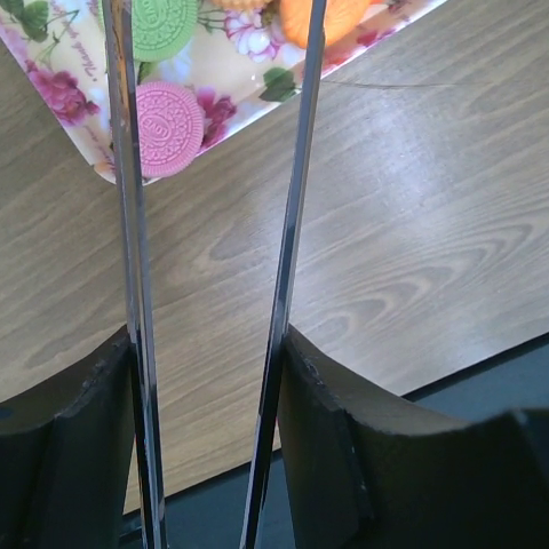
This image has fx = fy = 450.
If you crop this photo a little at a time from the top edge, which of the green cookie at [164, 23] or the pink cookie at [168, 111] gets cut off first?
a) the green cookie
b) the pink cookie
a) the green cookie
If only the left half of the picture were blacked out, would the pink cookie at [168, 111] be mostly blacked out too?
a) no
b) yes
b) yes
